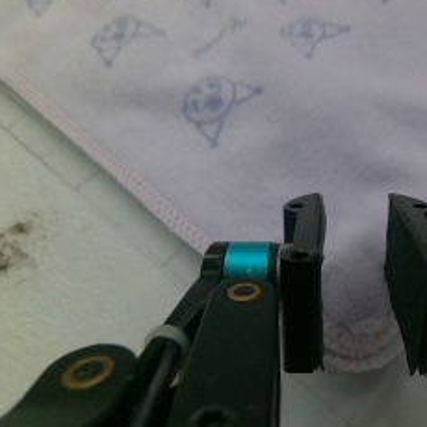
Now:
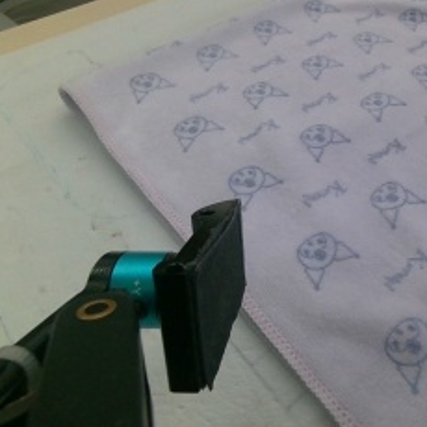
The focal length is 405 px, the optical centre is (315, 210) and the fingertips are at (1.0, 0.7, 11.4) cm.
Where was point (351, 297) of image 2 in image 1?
[148, 68]
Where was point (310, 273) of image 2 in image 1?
[104, 53]
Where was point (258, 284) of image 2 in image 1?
[45, 76]
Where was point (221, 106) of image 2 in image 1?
out of view
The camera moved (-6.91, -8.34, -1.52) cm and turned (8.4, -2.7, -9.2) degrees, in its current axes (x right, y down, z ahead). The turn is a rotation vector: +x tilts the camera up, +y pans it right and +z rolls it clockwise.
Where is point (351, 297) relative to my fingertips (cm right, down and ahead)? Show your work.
Match in image 1: (148, 68)
Lens distortion: small
Corrected for the turn = (148, 68) rotated by (-8.4, 2.7, 9.2) degrees = (195, 112)
Parallax in y = 112 − 297 = -185 px
Pixels from centre = 112 − 210 = -98 px
Depth = (focal length × move down − pixels from centre × move ahead) ÷ parallax = (405 × (-8.34) − (-98) × (-1.52)) ÷ (-185) = (-3377.7 − 148.96) ÷ (-185) = -3526.66 ÷ (-185) = 19.1 cm
Right of the camera = (x − centre x) × depth ÷ focal length = (351 − 315) × 19.1 ÷ 405 = 1.7 cm
Down from the camera = (y − centre y) × depth ÷ focal length = (297 − 210) × 19.1 ÷ 405 = 4.1 cm
Offset = (right, down, depth) − fingertips = (1.7, 4.1, 19.1) − (1.0, 0.7, 11.4) = (0.7, 3.4, 7.7) cm
Between the fingers? no
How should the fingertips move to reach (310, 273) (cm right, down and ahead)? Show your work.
Match in image 1: (104, 53)
Lens distortion: small
Corrected for the turn = (104, 53) rotated by (-8.4, 2.7, 9.2) degrees = (158, 93)
Parallax in y = 93 − 273 = -180 px
Pixels from centre = 93 − 210 = -117 px
Depth = (focal length × move down − pixels from centre × move ahead) ÷ parallax = (405 × (-8.34) − (-117) × (-1.52)) ÷ (-180) = (-3377.7 − 177.84) ÷ (-180) = -3555.54 ÷ (-180) = 19.8 cm
Right of the camera = (x − centre x) × depth ÷ focal length = (310 − 315) × 19.8 ÷ 405 = -0.2 cm
Down from the camera = (y − centre y) × depth ÷ focal length = (273 − 210) × 19.8 ÷ 405 = 3.1 cm
Offset = (right, down, depth) − fingertips = (-0.2, 3.1, 19.8) − (1.0, 0.7, 11.4) = (-1.2, 2.4, 8.4) cm
Between the fingers? no
